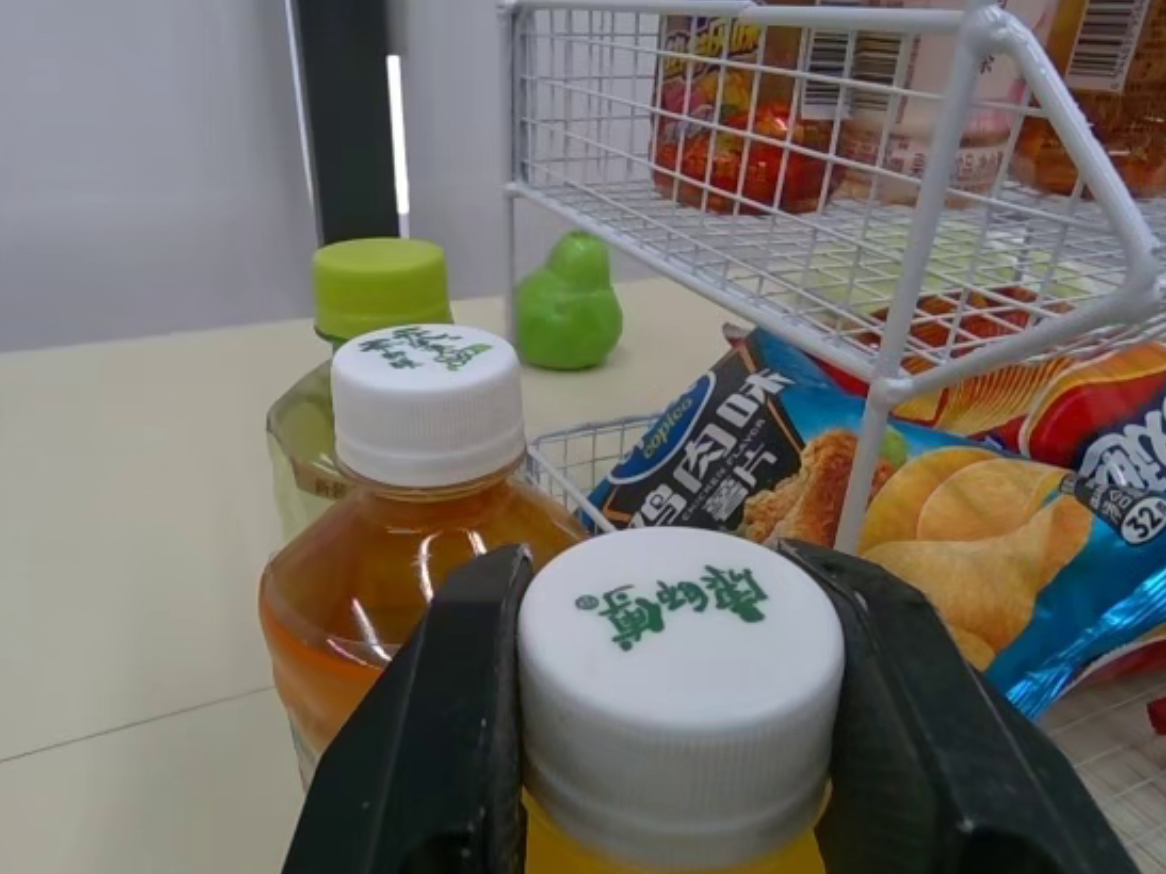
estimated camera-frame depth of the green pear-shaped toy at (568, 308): 20.2 inches
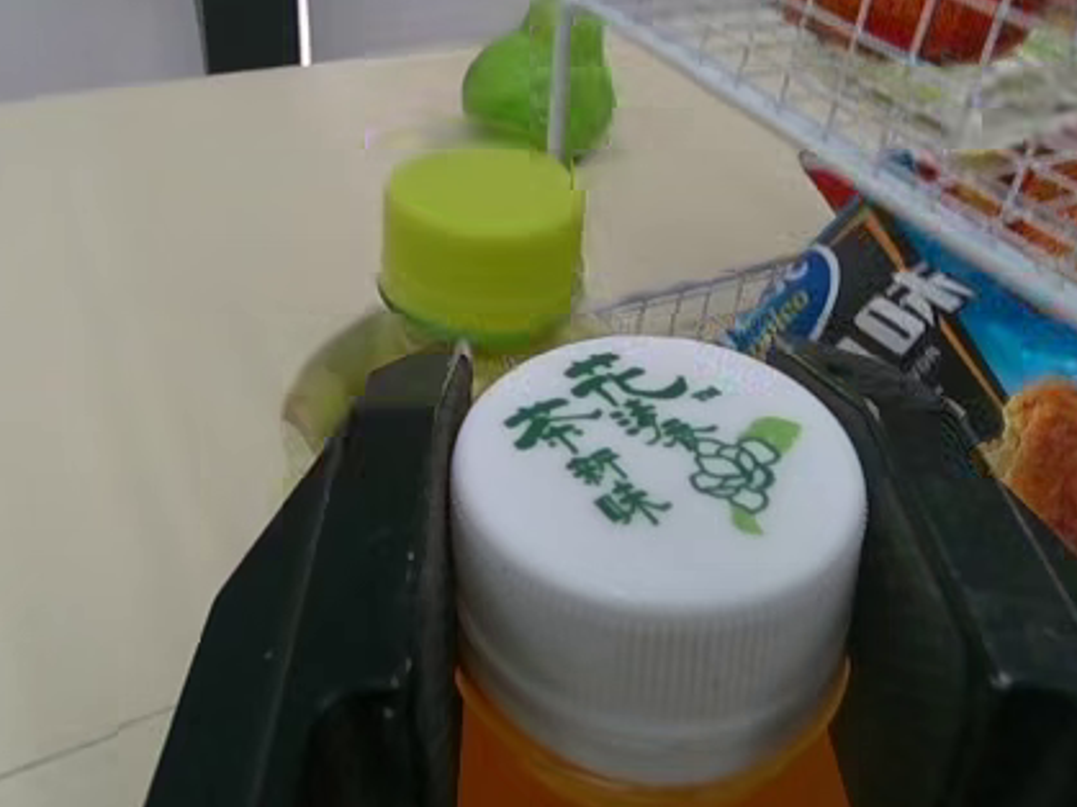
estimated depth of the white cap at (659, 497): 2.8 inches
